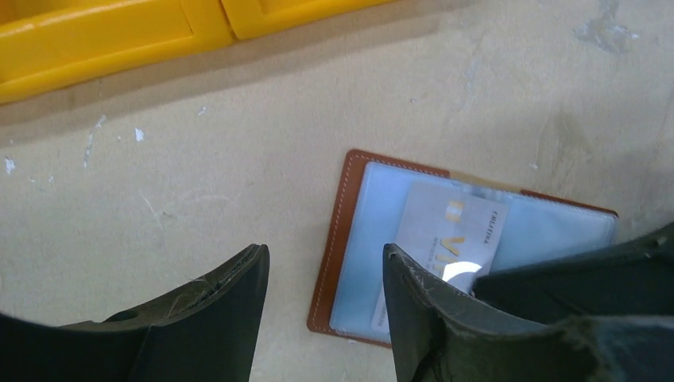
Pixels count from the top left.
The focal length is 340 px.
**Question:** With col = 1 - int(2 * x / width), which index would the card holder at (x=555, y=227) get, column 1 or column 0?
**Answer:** column 0

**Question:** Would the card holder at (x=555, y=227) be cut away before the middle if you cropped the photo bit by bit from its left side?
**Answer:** no

